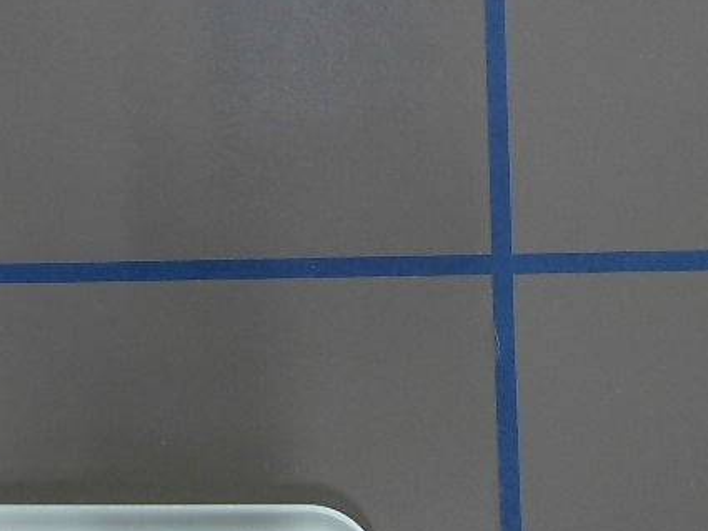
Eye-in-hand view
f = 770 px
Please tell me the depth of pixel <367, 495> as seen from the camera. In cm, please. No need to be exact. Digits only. 37
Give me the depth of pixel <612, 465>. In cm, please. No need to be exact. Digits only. 38
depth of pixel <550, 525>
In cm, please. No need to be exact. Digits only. 37
